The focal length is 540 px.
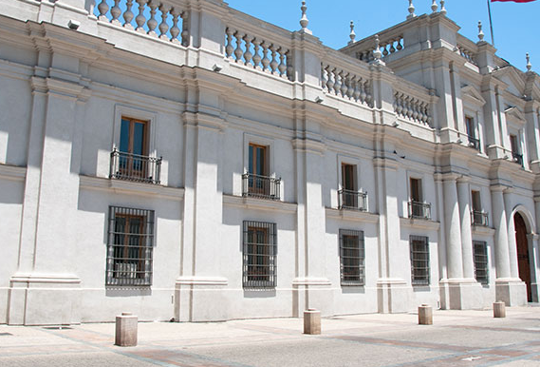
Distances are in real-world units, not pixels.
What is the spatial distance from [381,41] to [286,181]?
13.5 m

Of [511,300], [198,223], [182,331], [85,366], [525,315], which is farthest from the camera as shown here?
[511,300]

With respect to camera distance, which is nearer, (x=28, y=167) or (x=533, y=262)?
(x=28, y=167)

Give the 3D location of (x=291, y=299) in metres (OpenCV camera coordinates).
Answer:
(0.77, 4.09, 19.17)

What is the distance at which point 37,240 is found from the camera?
13867 mm

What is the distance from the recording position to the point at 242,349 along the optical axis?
11014mm

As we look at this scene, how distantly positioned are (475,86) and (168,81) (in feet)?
65.2

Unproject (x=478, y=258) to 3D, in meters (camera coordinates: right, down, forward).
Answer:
(10.80, 3.85, 28.21)

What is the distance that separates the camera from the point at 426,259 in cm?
2514

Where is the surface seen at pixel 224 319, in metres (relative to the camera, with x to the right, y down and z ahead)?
(-1.41, 4.19, 16.76)

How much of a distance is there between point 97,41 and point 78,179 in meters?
3.92

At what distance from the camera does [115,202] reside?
1559 centimetres

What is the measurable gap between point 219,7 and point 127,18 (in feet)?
10.8

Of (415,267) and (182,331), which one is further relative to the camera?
(415,267)

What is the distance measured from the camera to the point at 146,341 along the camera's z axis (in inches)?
457

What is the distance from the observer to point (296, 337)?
1340 cm

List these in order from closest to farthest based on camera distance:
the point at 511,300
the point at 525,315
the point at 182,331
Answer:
the point at 182,331 < the point at 525,315 < the point at 511,300

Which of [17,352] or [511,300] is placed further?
[511,300]

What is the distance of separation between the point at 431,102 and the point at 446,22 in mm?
4276

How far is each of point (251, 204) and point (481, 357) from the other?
9.72 metres

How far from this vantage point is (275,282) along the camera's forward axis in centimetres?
1888

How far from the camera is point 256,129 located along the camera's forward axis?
1934 cm

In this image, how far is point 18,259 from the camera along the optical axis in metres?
13.7
